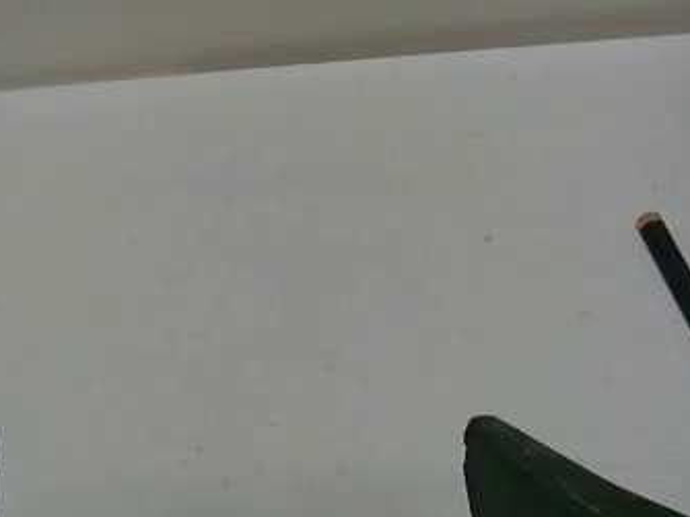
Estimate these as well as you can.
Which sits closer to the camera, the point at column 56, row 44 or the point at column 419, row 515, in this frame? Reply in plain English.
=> The point at column 419, row 515.
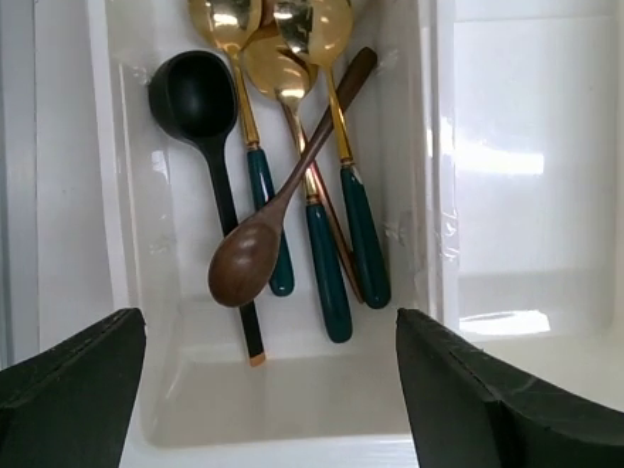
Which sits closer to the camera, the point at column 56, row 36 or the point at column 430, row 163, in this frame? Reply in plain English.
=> The point at column 430, row 163.
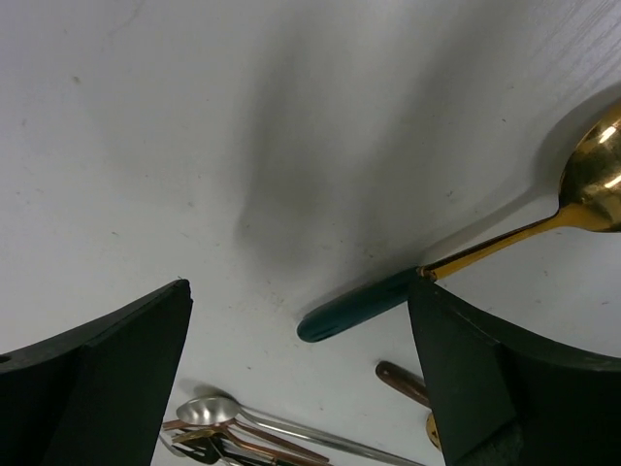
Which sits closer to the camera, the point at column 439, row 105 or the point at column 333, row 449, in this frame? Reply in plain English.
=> The point at column 439, row 105.
